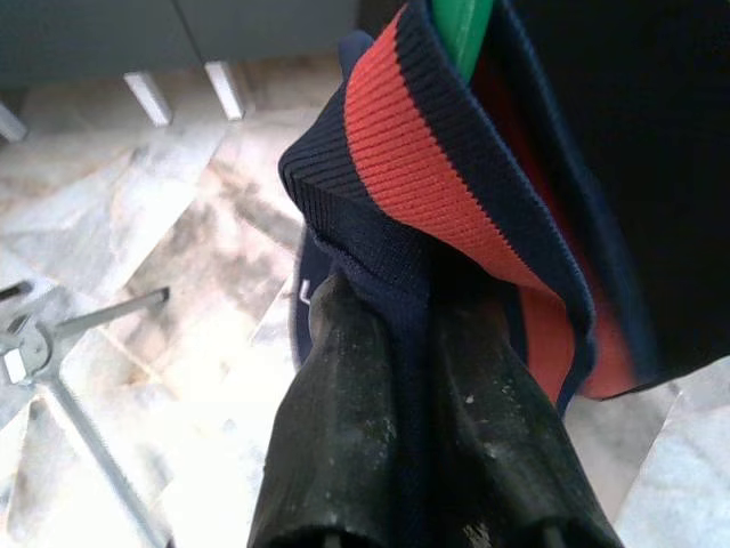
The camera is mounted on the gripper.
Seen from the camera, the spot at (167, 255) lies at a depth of ninety centimetres.
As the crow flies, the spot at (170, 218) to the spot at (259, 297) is twenty-nine centimetres.
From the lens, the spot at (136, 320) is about eighty-four centimetres away.
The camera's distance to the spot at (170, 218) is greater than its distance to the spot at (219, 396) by nineteen centimetres.
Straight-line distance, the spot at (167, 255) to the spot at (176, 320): fifteen centimetres.
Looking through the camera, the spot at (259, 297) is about eighty-three centimetres away.
